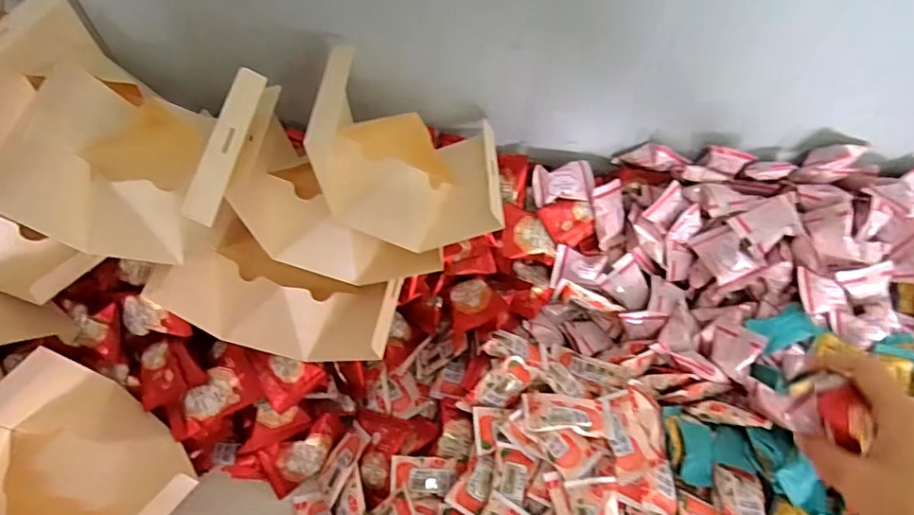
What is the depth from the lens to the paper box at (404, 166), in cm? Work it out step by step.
Opposite edges: (353, 48), (353, 229)
Physical span across the view: about 14.9 cm
Apparent span = 229 - 48 = 181 px
Focal length: about 540 px
Depth = focal length * physical span / apparent span = 540 * 14.9 / 181 = 44.5 cm
